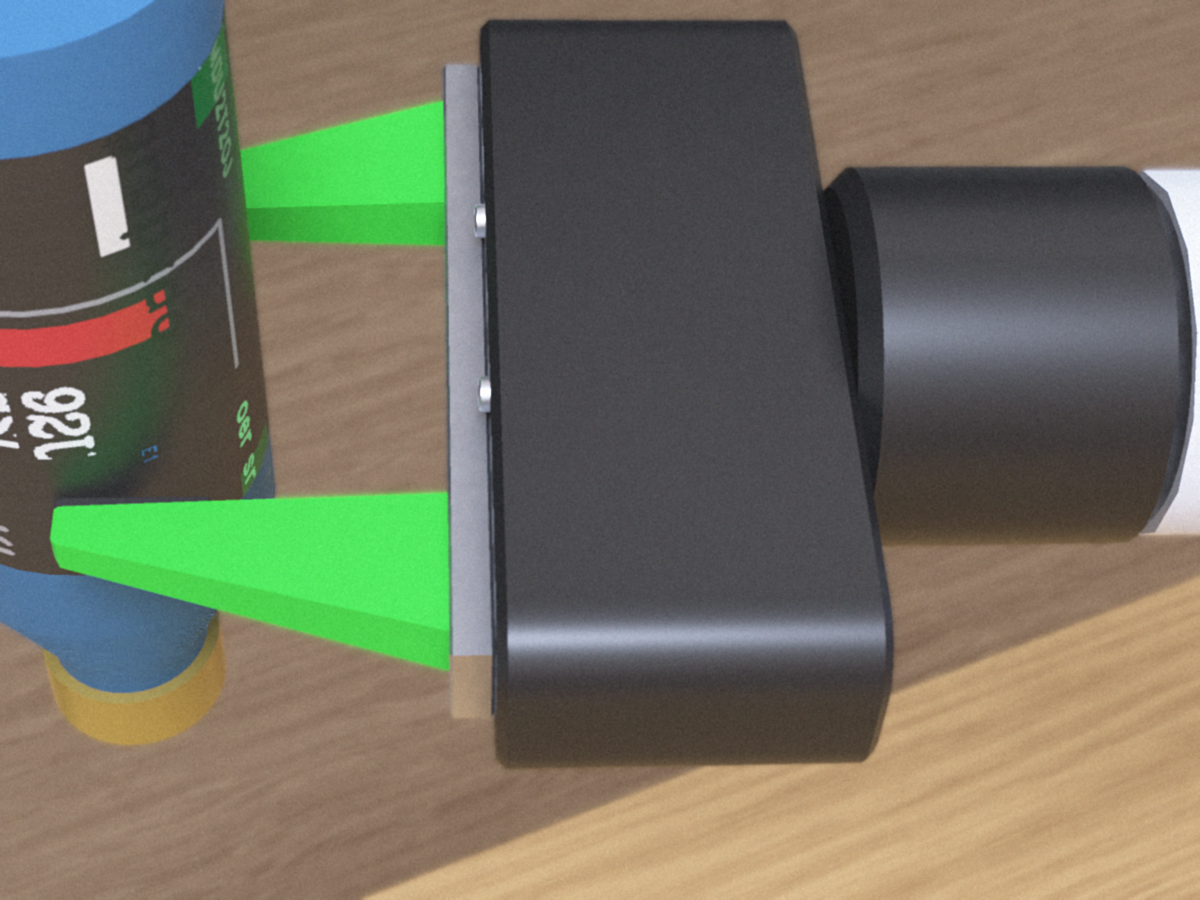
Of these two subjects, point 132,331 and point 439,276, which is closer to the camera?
point 132,331

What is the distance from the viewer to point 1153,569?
5.596 ft

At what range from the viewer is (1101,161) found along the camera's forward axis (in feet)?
6.729

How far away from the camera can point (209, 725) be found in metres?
1.565

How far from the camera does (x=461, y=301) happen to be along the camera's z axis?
1.069 feet

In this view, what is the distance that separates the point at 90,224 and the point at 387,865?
1263 mm

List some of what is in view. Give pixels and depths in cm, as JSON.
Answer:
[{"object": "bottle", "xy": [122, 335], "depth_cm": 28.5}]

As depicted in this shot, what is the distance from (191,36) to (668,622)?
0.305 ft

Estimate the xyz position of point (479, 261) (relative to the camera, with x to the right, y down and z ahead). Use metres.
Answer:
(-0.018, -0.028, 0.331)

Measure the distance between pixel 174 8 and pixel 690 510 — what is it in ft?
0.301

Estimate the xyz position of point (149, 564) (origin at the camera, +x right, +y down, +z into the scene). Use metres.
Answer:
(-0.061, 0.015, 0.298)

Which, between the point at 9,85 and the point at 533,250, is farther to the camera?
the point at 533,250

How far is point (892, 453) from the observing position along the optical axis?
30.8cm

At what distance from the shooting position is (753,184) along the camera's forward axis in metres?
0.332

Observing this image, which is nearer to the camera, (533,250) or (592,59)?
(533,250)

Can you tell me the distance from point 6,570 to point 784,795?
0.391m

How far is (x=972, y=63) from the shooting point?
214.7 centimetres

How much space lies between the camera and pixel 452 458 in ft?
1.007
